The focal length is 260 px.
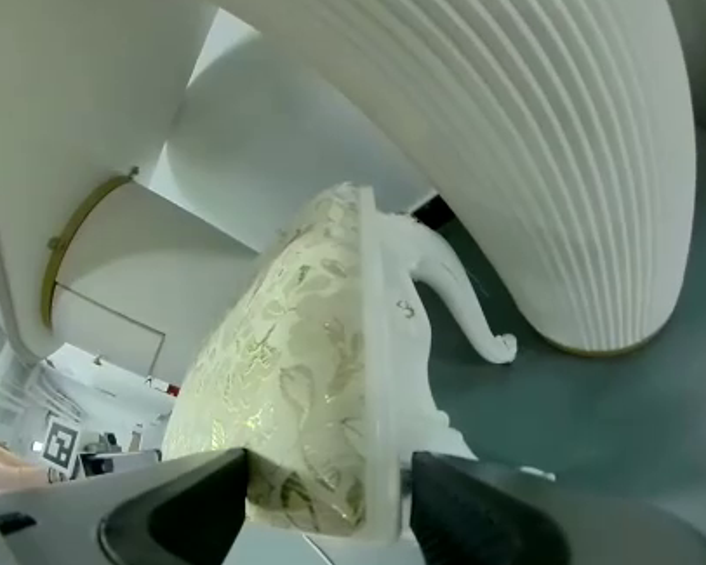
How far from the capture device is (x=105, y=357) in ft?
1.16

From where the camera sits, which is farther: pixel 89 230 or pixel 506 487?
pixel 89 230

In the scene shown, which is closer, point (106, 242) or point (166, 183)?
point (106, 242)

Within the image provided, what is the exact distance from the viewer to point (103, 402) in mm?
1960

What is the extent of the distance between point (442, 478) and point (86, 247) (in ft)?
1.75

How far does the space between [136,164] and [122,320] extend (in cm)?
34.4

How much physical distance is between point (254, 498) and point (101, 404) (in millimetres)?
3594

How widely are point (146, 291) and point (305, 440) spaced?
0.45m

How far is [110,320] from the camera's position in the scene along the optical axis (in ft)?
1.10

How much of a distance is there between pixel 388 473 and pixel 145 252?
0.49m

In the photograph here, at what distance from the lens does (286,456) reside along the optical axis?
0.251 feet

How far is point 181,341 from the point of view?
40.6 cm

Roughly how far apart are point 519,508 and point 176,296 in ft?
1.64

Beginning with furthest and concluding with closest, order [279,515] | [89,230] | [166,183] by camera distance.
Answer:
[166,183], [89,230], [279,515]

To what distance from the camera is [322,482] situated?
0.07 m

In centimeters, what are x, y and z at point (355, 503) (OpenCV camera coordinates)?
(0.3, 6.9, 6.5)

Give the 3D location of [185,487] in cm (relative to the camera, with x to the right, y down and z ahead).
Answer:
(-4.0, 4.9, 4.4)

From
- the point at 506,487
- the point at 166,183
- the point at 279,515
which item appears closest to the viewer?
the point at 506,487

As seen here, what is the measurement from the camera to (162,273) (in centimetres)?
38.7

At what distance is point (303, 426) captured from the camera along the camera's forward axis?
0.263 feet

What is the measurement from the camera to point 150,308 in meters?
0.37

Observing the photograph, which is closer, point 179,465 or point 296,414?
point 179,465

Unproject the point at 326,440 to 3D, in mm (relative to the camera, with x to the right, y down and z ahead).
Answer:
(-8, 51, 75)
